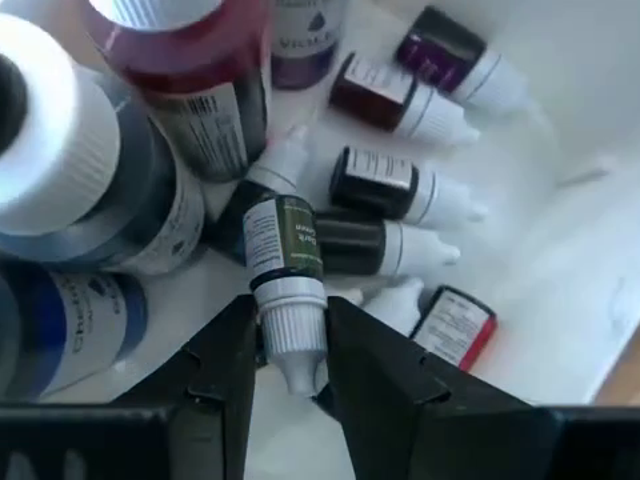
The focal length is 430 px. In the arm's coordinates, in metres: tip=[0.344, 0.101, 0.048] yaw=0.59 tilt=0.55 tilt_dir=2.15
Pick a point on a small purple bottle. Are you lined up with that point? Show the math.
Small purple bottle: pixel (308, 20)
Spot straight below the gripper: (296, 319)
Error right in the image ≈ 0.003 m
Error up in the image ≈ 0.076 m
Image right, in the arm's axes = (cos(yaw), sin(yaw)) = (cos(0.59), sin(0.59)) = (0.831, 0.556)
Image up, in the arm's axes = (-sin(yaw), cos(yaw)) = (-0.556, 0.831)
Move = error right · image right + error up · image up = 0.003 · (0.831, 0.556) + 0.076 · (-0.556, 0.831) = (-0.040, 0.065) m
New position = tip + move = (0.344, 0.101) + (-0.040, 0.065) = (0.304, 0.166) m
Distance to move = √((-0.040)² + 0.065²) = 0.076 m
Lined up (within 0.02 m)? 0.076 ≥ 0.02, so no
